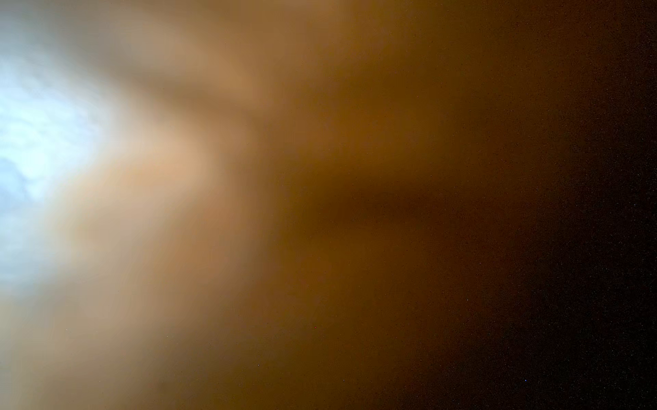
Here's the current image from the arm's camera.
Q1. the camera and pixel <295, 356> less than 3 cm apart? Answer yes or no.
A1. no

Q2. Compute the norm of the vector from pixel <286, 368> to pixel <342, 391>.
A2. approximately 1.1 cm

Q3. Find the depth of pixel <306, 340>.
A3. approximately 4.5 cm

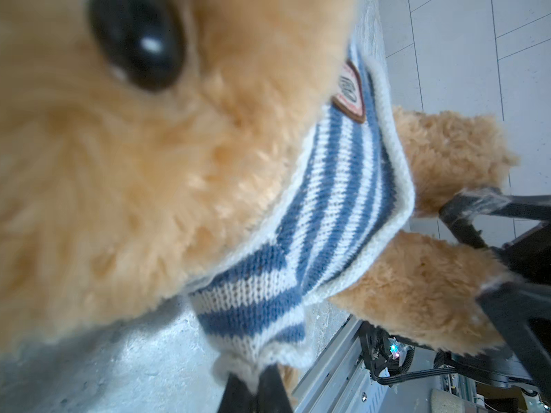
Q4. the camera and pixel <114, 341> less than 5.4 cm apart? Answer yes or no.
A4. no

Q5. Compute the norm of the vector from pixel <413, 252> to pixel <201, 342>.
A5. approximately 14.6 cm

Q6. Find the depth of pixel <201, 342>.
A6. approximately 13.8 cm

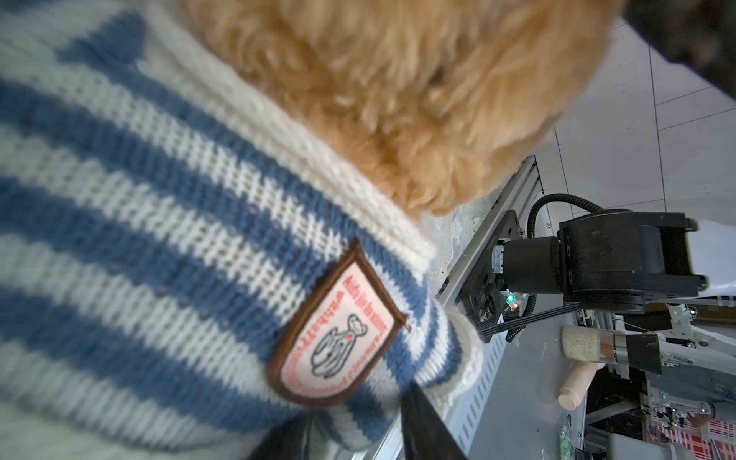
Q7. the camera and pixel <335, 148> less than 3 cm apart? Answer yes or no.
A7. no

Q8. Compute the norm of the vector from pixel <390, 319> to pixel <507, 388>.
A8. approximately 36.0 cm

Q9. Find the depth of pixel <347, 392>.
A9. approximately 7.2 cm

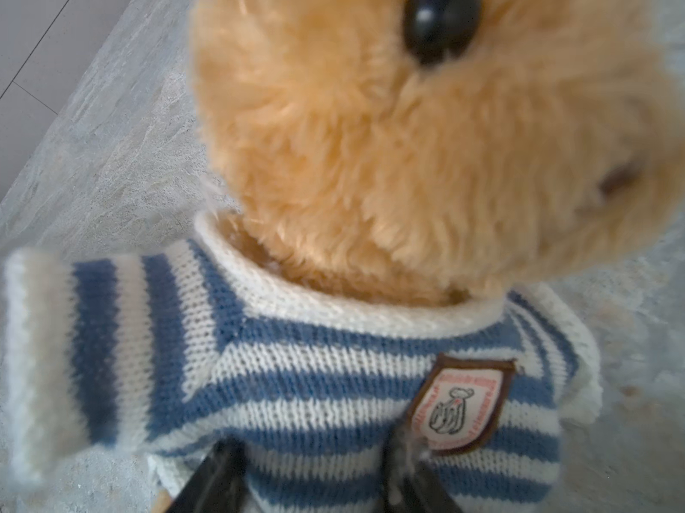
Q10. the camera and pixel <308, 396> less than 16 cm apart? Answer yes or no.
A10. yes

Q11. Compute the norm of the vector from pixel <486, 29> to pixel <176, 218>.
A11. approximately 25.6 cm

Q12. Find the depth of pixel <364, 381>.
A12. approximately 7.3 cm

